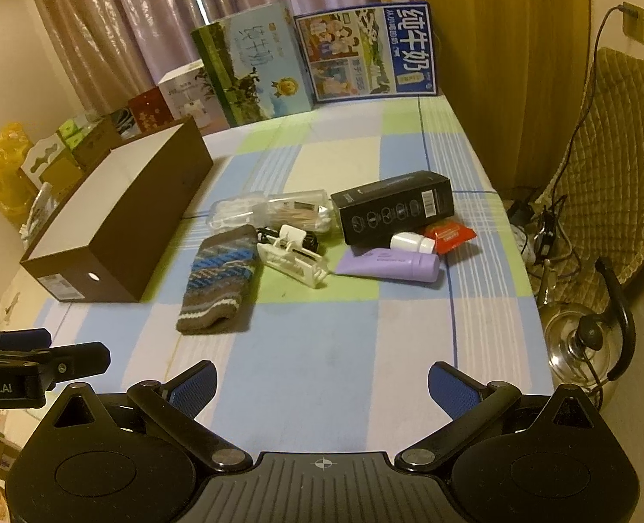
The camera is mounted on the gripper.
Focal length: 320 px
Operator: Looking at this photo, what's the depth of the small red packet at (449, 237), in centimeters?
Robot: It's roughly 31.8 centimeters from the lens.
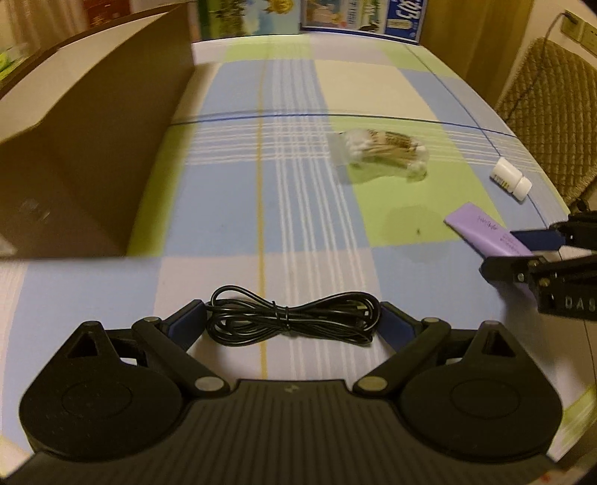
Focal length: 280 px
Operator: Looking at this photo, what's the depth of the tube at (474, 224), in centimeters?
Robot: It's roughly 18.6 centimeters from the lens.
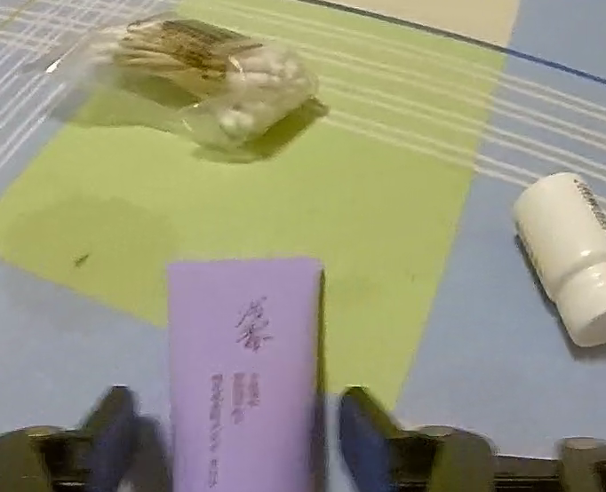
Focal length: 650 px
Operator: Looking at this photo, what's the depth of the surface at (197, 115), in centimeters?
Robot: It's roughly 22.5 centimeters from the lens.
